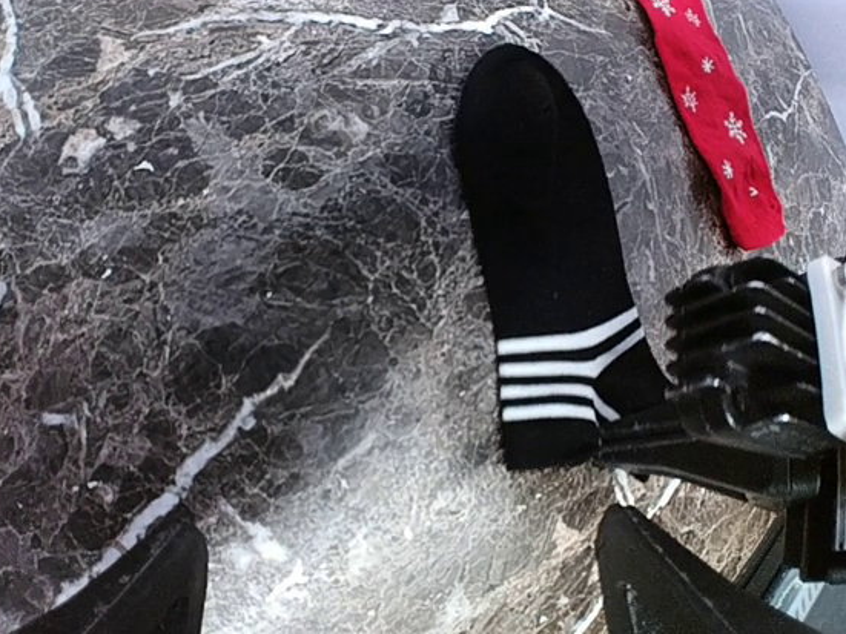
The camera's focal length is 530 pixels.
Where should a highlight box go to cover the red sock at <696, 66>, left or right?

Right

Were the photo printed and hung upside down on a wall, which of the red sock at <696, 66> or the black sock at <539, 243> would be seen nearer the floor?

The red sock

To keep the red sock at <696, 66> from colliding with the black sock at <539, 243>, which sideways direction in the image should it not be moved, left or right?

Left

